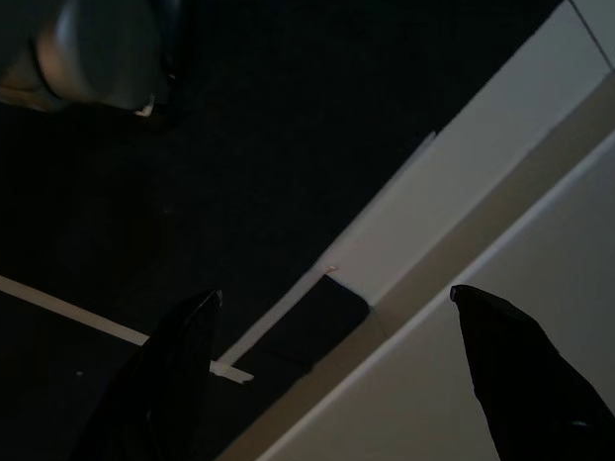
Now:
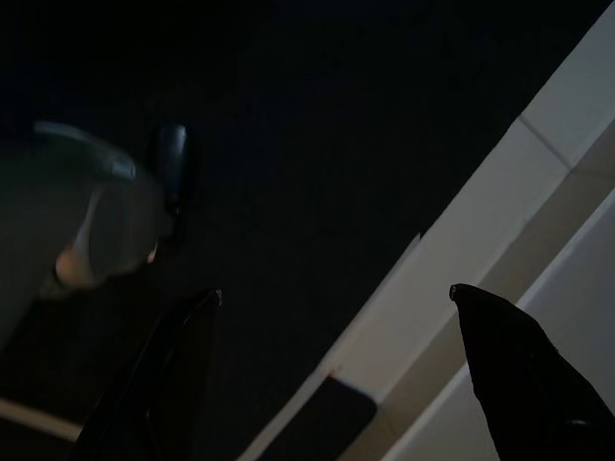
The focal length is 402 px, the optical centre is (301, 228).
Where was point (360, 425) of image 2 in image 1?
[351, 325]
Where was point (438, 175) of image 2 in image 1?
[463, 66]
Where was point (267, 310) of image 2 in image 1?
[265, 202]
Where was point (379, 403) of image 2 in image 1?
[372, 305]
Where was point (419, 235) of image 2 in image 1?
[434, 133]
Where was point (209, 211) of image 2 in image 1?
[206, 86]
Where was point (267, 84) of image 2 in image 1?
out of view
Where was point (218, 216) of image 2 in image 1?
[216, 93]
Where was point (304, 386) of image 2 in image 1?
[298, 283]
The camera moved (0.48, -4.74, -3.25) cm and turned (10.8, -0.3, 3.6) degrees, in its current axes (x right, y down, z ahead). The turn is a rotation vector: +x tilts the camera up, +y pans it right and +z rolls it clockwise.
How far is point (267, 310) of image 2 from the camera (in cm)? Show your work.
Same point in image 1: (265, 202)
Lens distortion: small
With the camera's turn undone = (265, 202) rotated by (-10.8, 0.3, -3.6) degrees = (268, 280)
Disparity in y = 280 − 310 = -30 px
Pixels from centre = 280 − 228 = 52 px
Depth = (focal length × move down − pixels from centre × move ahead) / disparity = (402 × (-4.74) − 52 × (-3.25)) / (-30) = (-1905.48 − (-169)) / (-30) = -1736.48 / (-30) = 57.9 cm
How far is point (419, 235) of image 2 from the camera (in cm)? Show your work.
Same point in image 1: (434, 133)
Lens distortion: small
With the camera's turn undone = (434, 133) rotated by (-10.8, 0.3, -3.6) degrees = (429, 202)
Disparity in y = 202 − 235 = -33 px
Pixels from centre = 202 − 228 = -26 px
Depth = (focal length × move down − pixels from centre × move ahead) / disparity = (402 × (-4.74) − (-26) × (-3.25)) / (-33) = (-1905.48 − 84.5) / (-33) = -1989.98 / (-33) = 60.3 cm
